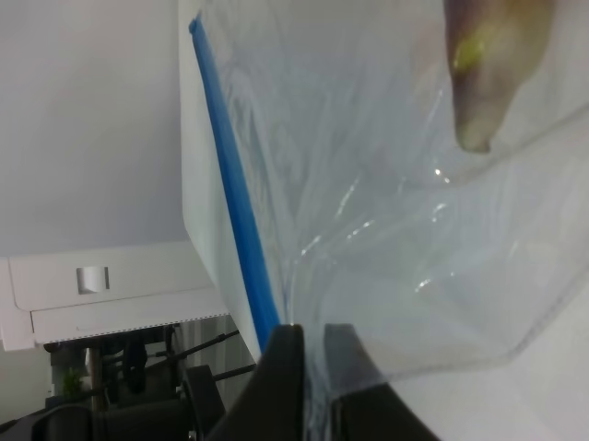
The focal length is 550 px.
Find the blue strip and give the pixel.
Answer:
(234,203)

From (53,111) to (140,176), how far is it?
0.164m

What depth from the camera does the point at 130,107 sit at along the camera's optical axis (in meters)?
0.791

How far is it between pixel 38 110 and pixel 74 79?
65mm

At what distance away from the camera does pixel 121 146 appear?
82.5 centimetres

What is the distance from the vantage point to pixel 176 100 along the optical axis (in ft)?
2.662

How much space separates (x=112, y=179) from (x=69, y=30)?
0.772ft

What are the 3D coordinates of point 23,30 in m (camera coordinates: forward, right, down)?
(0.675, -0.326, -0.229)

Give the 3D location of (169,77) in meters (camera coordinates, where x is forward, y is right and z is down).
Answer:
(0.784, -0.176, -0.201)

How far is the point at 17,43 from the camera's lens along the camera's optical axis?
0.682 meters

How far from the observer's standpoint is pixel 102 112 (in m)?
0.780

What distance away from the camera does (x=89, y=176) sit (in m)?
0.838

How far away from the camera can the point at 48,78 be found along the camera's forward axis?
72.2cm

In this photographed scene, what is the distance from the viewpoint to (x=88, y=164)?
823 millimetres

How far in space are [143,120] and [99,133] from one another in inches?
2.53
